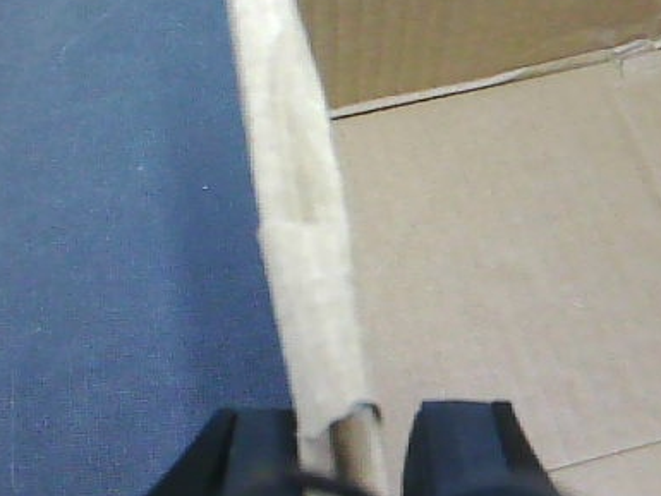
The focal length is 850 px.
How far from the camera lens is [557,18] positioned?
1.021 feet

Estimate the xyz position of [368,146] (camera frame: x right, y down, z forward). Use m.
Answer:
(0.015, -0.040, 0.336)

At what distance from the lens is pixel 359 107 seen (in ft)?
1.130

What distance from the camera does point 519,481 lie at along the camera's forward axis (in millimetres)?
88

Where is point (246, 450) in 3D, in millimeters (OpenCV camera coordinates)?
(-9, 22, 94)

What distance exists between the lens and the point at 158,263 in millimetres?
505

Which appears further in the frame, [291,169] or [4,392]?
[4,392]

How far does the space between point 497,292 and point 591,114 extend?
8.7cm

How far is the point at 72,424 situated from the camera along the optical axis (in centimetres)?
48.7

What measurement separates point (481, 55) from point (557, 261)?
0.274 ft

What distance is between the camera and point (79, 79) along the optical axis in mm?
608

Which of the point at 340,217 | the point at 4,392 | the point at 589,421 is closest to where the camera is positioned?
the point at 340,217

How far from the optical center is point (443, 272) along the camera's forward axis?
0.307 meters

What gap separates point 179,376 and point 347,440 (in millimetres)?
390

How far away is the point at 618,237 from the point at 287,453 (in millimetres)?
247

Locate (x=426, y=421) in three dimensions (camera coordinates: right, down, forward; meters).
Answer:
(0.011, 0.020, 0.099)

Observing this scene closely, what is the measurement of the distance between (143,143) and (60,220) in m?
0.072

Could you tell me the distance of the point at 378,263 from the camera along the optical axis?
1.041ft

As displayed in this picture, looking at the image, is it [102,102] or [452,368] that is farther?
[102,102]

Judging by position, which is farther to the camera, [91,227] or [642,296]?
[91,227]

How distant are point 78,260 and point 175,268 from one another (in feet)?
0.270

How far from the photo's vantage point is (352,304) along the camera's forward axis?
96 millimetres

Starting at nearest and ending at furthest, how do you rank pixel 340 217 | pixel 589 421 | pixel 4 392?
1. pixel 340 217
2. pixel 589 421
3. pixel 4 392
